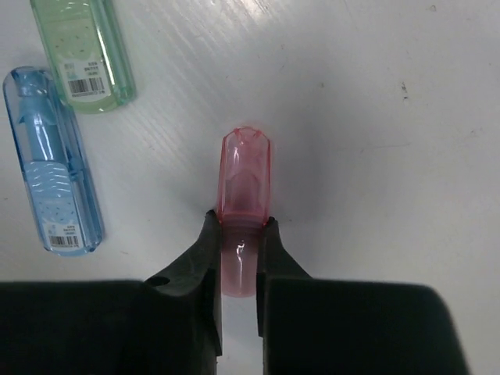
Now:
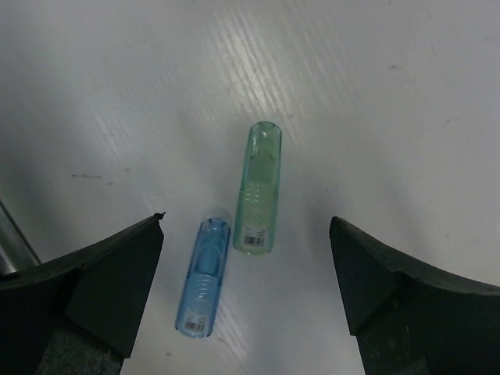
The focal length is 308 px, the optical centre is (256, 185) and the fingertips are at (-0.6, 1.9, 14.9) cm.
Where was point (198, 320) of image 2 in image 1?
[65, 231]
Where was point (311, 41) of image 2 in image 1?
out of view
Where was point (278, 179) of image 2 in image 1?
out of view
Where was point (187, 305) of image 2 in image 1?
[41, 214]
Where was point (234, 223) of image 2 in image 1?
[50, 64]
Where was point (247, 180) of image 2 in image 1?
out of view
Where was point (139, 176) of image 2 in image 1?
out of view
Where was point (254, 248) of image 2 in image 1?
[93, 99]
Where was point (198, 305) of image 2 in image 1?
[55, 211]
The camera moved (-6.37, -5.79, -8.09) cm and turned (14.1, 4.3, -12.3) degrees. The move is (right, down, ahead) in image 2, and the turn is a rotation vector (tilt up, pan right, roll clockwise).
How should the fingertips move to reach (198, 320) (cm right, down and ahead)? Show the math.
In image 1: (65, 231)
Lens distortion: small
With the camera's turn undone = (65, 231) rotated by (-14.1, -4.3, 12.3) degrees = (5, 267)
Parallax in x = 5 − 198 = -193 px
Pixels from centre = 5 − 256 = -251 px
Depth = (focal length × move right − pixels from centre × move ahead) ÷ parallax = (308 × (-6.37) − (-251) × (-8.09)) ÷ (-193) = (-1961.96 − 2030.59) ÷ (-193) = -3992.55 ÷ (-193) = 20.7 cm
Right of the camera = (x − centre x) × depth ÷ focal length = (198 − 256) × 20.7 ÷ 308 = -3.9 cm
Down from the camera = (y − centre y) × depth ÷ focal length = (320 − 185) × 20.7 ÷ 308 = 9.1 cm
Offset = (right, down, depth) − fingertips = (-3.9, 9.1, 20.7) − (-0.6, 1.9, 14.9) = (-3.3, 7.2, 5.8) cm
Between the fingers? no
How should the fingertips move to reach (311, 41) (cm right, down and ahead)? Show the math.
In image 1: out of view, so can't triangulate
Depth ≈ 18.8 cm
Right of the camera = (x − centre x) × depth ÷ focal length = (311 − 256) × 18.8 ÷ 308 = 3.4 cm
Down from the camera = (y − centre y) × depth ÷ focal length = (41 − 185) × 18.8 ÷ 308 = -8.8 cm
Offset = (right, down, depth) − fingertips = (3.4, -8.8, 18.8) − (-0.6, 1.9, 14.9) = (4.0, -10.7, 3.9) cm
Between the fingers? no
